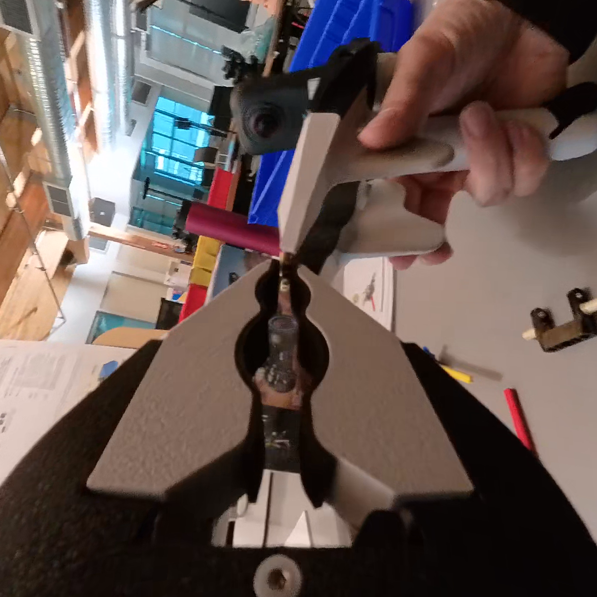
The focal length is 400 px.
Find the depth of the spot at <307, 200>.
5.7 inches
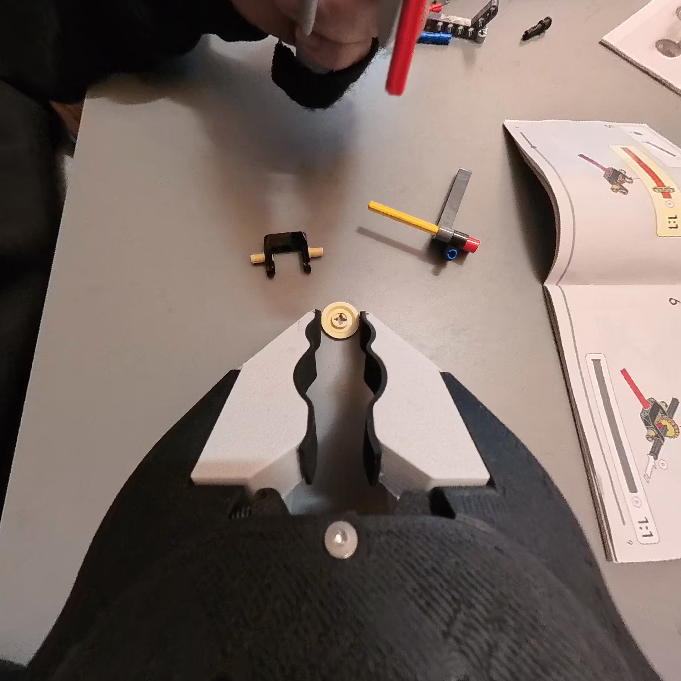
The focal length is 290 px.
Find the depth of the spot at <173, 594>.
1.7 inches
